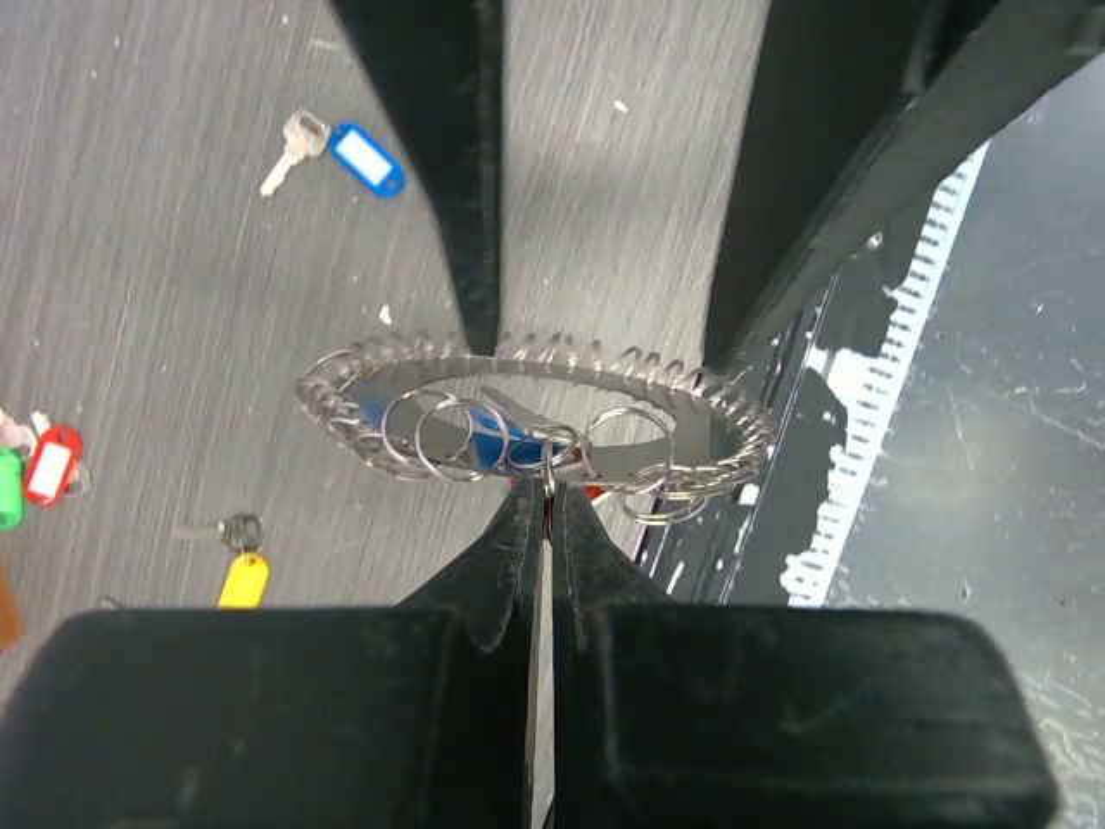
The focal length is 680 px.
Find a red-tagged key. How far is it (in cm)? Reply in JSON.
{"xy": [56, 458], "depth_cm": 38.8}
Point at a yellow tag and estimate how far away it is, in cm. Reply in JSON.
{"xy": [244, 588], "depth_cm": 40.7}
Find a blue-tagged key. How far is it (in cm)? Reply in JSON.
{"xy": [354, 147], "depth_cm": 38.3}
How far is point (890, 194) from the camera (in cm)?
8.9
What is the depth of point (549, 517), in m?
0.121
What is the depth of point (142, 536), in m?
0.402
